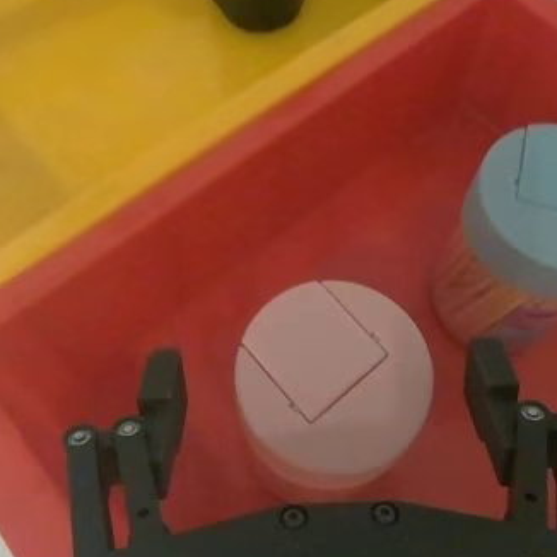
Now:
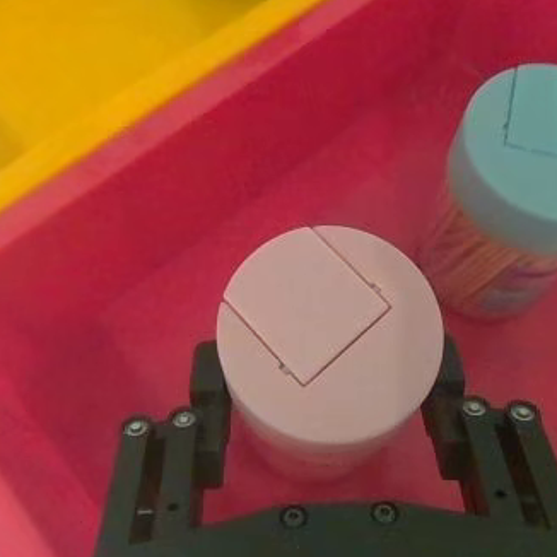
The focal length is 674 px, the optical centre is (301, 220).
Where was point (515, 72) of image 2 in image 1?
[525, 130]
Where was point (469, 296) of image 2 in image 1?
[479, 332]
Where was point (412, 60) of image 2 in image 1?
[426, 109]
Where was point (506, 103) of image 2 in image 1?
[518, 160]
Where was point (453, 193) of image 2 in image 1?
[468, 240]
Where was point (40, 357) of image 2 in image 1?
[76, 383]
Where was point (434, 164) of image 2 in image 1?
[445, 206]
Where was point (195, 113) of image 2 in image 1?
[232, 161]
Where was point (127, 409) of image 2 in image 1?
hidden
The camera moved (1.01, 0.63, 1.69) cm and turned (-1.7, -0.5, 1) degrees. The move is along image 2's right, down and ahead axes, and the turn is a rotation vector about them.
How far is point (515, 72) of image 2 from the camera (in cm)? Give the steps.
Same point in image 1: (525, 130)
Lens distortion: small
Without the rotation = (525, 130) rotated by (1.7, 0.5, -1) degrees = (531, 105)
Disparity in y = 105 - 72 = 33 px
Pixels from centre = 105 - 220 = -115 px
Depth = (focal length × move down - pixels from centre × move ahead) / disparity = (674 × 0.63 - (-115) × 1.69) / 33 = (424.62 - (-194.35)) / 33 = 618.97 / 33 = 18.8 cm
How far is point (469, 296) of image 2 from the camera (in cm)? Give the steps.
Same point in image 1: (479, 332)
Lens distortion: small
Without the rotation = (479, 332) rotated by (1.7, 0.5, -1) degrees = (486, 309)
Disparity in x = 486 - 469 = 17 px
Pixels from centre = 486 - 301 = 185 px
Depth = (focal length × move right - pixels from centre × move ahead) / disparity = (674 × 1.01 - 185 × 1.69) / 17 = (680.74 - 312.65) / 17 = 368.09 / 17 = 21.7 cm
